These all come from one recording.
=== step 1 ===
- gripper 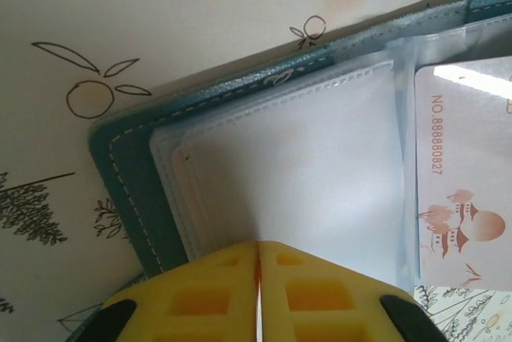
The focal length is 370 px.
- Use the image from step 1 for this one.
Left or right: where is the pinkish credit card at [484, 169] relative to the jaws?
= right
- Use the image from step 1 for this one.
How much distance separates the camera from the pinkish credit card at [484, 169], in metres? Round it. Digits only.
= 0.11
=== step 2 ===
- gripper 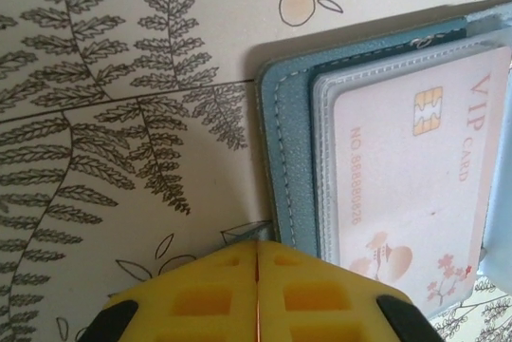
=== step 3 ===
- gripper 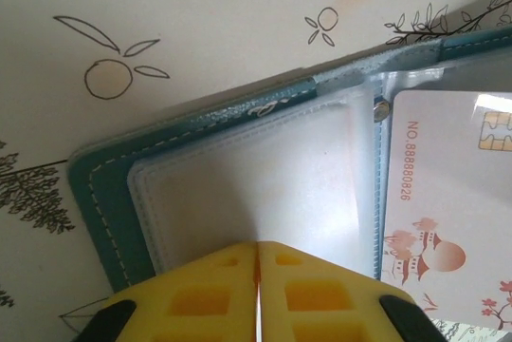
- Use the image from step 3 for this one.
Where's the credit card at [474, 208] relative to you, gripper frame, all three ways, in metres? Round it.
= 0.06 to the right, 0.00 up, 0.02 forward
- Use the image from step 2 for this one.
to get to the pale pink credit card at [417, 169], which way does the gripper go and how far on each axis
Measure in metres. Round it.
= 0.04 to the right, 0.02 up, 0.01 forward
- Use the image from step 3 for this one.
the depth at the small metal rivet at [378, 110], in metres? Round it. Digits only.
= 0.10
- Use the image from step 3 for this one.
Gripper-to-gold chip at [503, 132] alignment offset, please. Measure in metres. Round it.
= 0.06 to the right, 0.03 up
